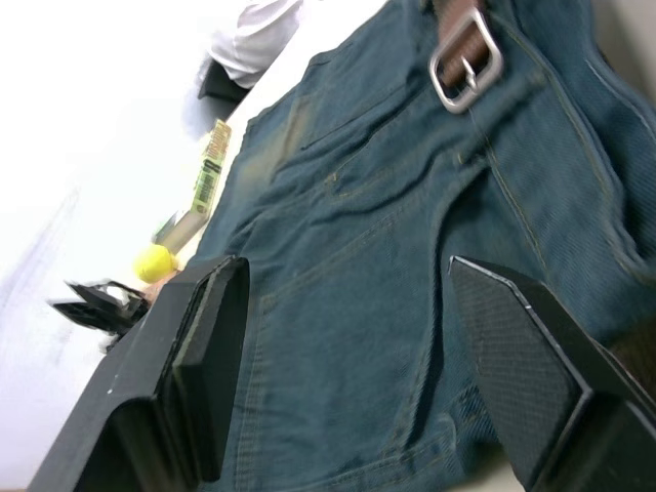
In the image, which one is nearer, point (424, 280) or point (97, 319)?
point (424, 280)

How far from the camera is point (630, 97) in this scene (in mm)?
138

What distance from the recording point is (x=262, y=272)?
0.36 m

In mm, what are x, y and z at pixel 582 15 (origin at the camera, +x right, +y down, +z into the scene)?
(117, -105, 179)

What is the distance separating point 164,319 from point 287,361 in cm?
20.8

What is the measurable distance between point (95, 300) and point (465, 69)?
1.573ft

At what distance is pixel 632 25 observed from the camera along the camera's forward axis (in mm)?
163

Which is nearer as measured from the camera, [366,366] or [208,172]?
[366,366]

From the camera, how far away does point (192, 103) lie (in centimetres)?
94.6

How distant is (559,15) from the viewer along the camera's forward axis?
0.632 ft

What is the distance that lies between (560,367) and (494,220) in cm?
12.3

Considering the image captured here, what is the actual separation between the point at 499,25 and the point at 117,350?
240mm

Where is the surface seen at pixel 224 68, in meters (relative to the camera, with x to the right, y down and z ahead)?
(-0.248, -0.436, 0.982)

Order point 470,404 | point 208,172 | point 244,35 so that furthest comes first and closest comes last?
point 244,35 > point 208,172 > point 470,404

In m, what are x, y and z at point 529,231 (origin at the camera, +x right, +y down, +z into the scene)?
(0.080, -0.006, 0.156)

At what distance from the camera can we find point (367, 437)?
18.2 cm

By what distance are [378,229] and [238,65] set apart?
871 mm

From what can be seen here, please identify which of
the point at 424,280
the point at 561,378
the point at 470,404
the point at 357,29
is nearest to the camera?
the point at 561,378

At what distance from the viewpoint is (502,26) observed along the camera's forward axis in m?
0.21

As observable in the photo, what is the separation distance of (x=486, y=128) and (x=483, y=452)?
145 millimetres

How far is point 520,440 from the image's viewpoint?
7.2 centimetres

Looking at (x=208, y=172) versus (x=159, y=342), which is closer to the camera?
(x=159, y=342)

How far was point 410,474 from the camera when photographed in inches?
6.36
